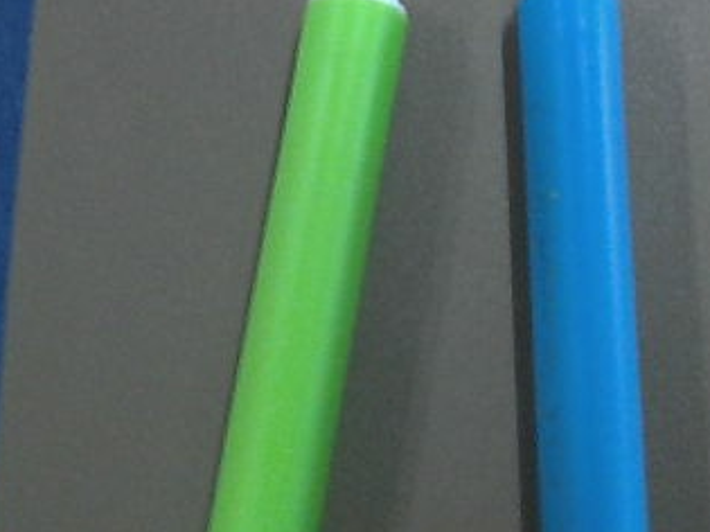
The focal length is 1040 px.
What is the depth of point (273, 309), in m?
0.14
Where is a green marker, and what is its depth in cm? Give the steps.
Pixel: (309, 323)
Edge pixels: (249, 309), (355, 328)
Span in the image = sqrt((355 - 249)^2 + (328 - 309)^2) = 108 px
Actual span: about 1.5 cm
Distance from the camera = focal length * actual span / span in the image = 1040 * 1.5 / 108 = 14.4 cm
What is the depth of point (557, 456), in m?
0.14
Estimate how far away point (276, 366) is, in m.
0.14
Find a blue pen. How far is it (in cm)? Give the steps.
Pixel: (582, 323)
Edge pixels: (531, 311), (634, 306)
Span in the image = sqrt((634 - 531)^2 + (311 - 306)^2) = 103 px
Actual span: about 1.5 cm
Distance from the camera = focal length * actual span / span in the image = 1040 * 1.5 / 103 = 15.1 cm
